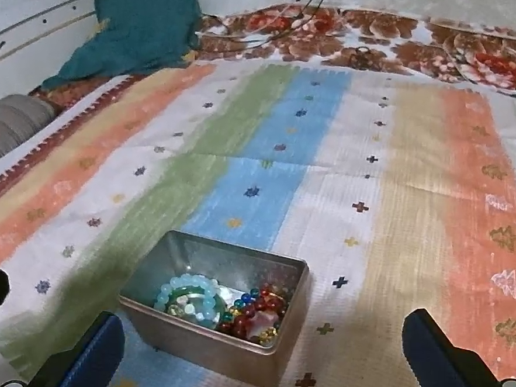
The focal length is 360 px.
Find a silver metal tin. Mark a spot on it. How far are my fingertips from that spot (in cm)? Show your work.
Where the fingertips would meet: pixel (271, 319), depth ≈ 12.9 cm
Silver metal tin: pixel (180, 253), depth ≈ 35.4 cm
Ahead = object depth - fingertip depth = 35.4 - 12.9 = 22.5 cm
Right of the fingertips ≈ -9.0 cm
Down from the fingertips ≈ -0.3 cm
Straight-line distance = √(ahead² + right² + down²) = √(22.5² + (-9.0)² + (-0.3)²) = 24.2 cm
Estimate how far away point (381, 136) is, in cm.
54.7
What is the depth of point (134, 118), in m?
0.680
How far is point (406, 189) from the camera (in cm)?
44.6
